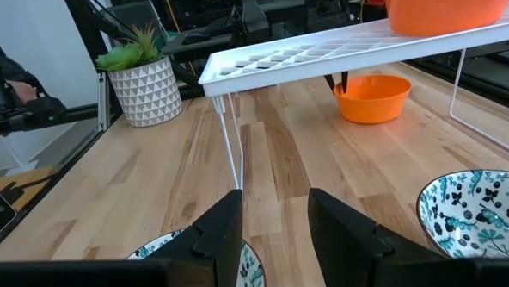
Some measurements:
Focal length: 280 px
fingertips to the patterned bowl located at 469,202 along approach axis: 10.7 centimeters.
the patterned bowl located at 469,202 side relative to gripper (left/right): Right.
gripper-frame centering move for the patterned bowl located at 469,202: 17.4 centimeters to the right, 6.6 centimeters down.
